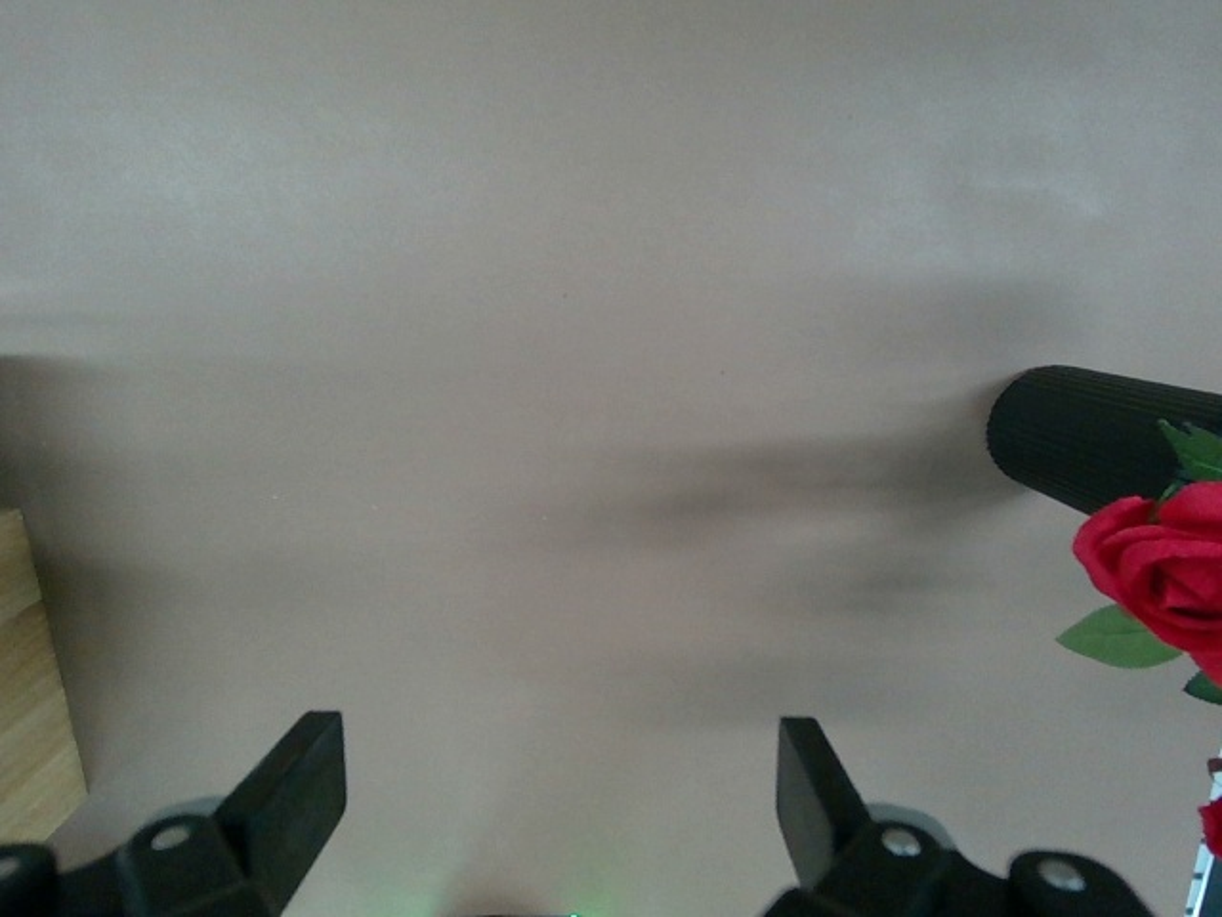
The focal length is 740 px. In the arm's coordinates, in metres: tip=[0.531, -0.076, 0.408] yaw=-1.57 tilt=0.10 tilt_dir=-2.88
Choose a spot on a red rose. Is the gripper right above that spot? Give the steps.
Red rose: pixel (1152, 564)
Where the gripper would land: (582, 425)
Gap right in the image ≈ 0.184 m
Gap up in the image ≈ 0.010 m (measured parallel to the ground, though from here the point appears below the landing spot)
Image right, in the arm's axes = (cos(yaw), sin(yaw)) = (cos(-1.57), sin(-1.57)) = (0.001, -1.000)
Image up, in the arm's axes = (-sin(yaw), cos(yaw)) = (1.000, 0.001)
Move = gap right × image right + gap up × image up = 0.184 × (0.001, -1.000) + 0.010 × (1.000, 0.001) = (0.010, -0.184) m
Target = tip + move = (0.531, -0.076) + (0.010, -0.184) = (0.541, -0.260) m
Distance to move = √(0.010² + (-0.184)²) = 0.184 m
Lined up (within 0.02 m)? 0.184 ≥ 0.02, so no
